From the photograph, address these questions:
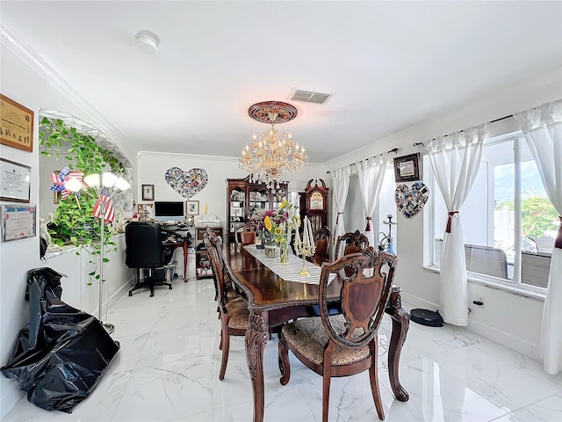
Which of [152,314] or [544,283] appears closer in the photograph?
[544,283]

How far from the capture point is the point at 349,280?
1.31m

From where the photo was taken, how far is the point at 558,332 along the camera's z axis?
6.21ft

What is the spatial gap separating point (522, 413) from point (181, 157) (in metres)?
5.40

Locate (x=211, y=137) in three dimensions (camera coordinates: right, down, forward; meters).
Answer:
(-1.04, -1.10, 3.75)

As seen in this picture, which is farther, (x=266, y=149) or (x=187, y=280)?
(x=187, y=280)

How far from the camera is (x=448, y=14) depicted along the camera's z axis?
1.41m

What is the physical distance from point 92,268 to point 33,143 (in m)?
1.61

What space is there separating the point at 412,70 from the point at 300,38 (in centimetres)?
97

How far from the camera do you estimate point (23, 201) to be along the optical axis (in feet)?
5.71

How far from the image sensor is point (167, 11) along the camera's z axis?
139 centimetres

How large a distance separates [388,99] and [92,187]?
134 inches

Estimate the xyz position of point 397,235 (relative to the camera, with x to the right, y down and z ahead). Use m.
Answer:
(1.69, 0.35, 3.66)

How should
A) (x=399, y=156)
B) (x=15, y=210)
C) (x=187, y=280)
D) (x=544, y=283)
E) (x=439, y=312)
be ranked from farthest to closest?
(x=187, y=280) → (x=399, y=156) → (x=439, y=312) → (x=544, y=283) → (x=15, y=210)

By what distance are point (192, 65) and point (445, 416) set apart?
115 inches

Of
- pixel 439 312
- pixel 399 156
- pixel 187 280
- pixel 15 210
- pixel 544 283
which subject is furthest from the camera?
pixel 187 280

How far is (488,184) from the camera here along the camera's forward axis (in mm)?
2697

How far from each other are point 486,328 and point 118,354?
3.49m

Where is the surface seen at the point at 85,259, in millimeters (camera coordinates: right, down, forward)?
(-2153, 537, 2768)

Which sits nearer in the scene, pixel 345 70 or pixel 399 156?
pixel 345 70

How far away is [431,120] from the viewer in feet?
9.86

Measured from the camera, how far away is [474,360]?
215 cm

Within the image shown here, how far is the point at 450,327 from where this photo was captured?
2.74 meters
